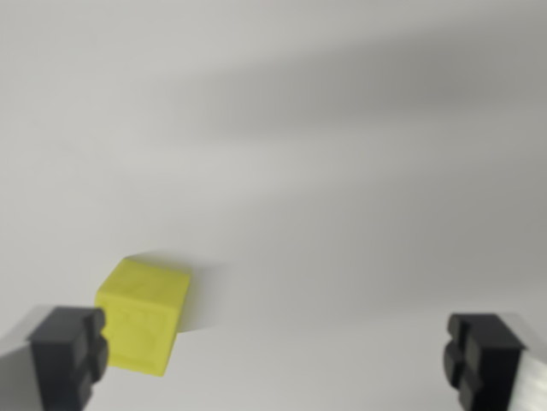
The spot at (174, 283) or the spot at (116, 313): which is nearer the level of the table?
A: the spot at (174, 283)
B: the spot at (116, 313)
A
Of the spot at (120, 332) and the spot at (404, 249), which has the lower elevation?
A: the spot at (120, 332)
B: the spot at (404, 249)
B
